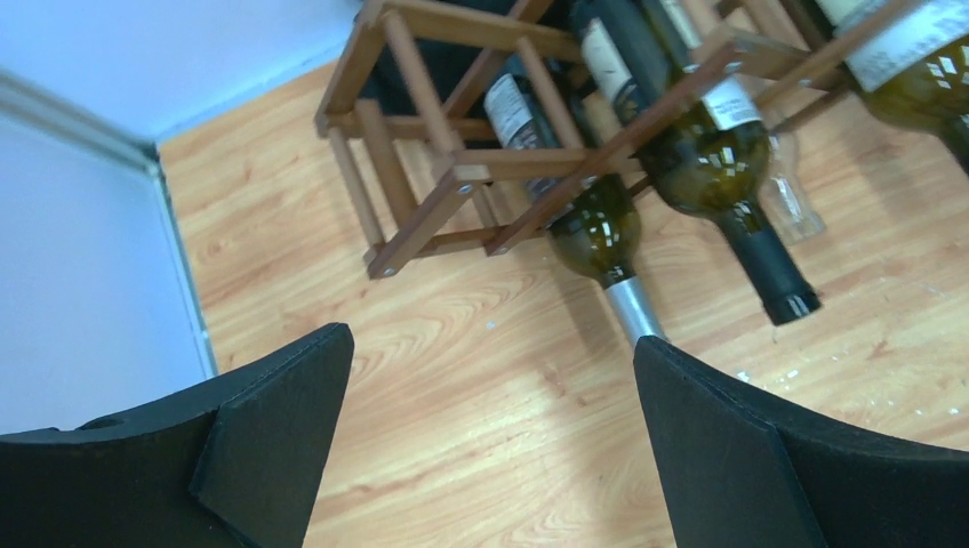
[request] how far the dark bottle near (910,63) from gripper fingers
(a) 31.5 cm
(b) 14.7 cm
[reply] a
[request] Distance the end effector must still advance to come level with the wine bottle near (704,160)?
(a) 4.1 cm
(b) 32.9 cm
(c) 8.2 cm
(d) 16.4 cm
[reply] d
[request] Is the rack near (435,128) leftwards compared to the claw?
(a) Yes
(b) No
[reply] a
